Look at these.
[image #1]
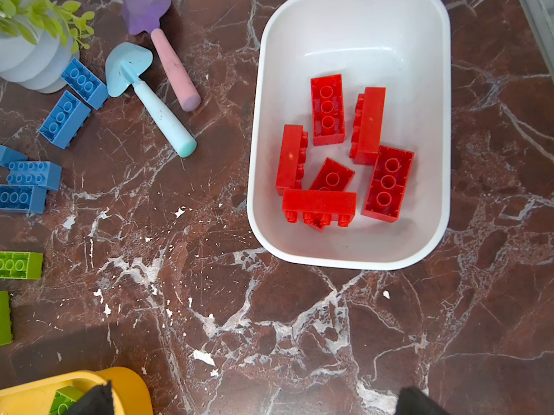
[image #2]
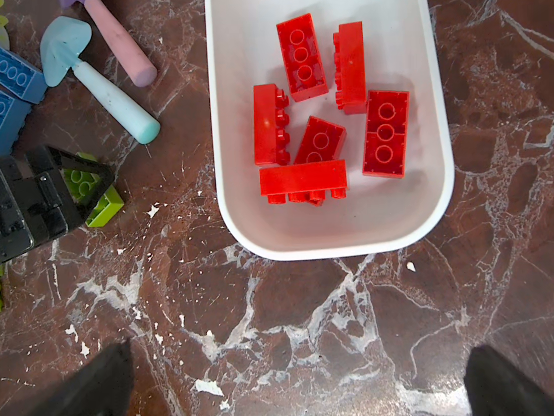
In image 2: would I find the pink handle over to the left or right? Left
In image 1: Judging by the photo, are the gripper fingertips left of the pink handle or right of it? Right
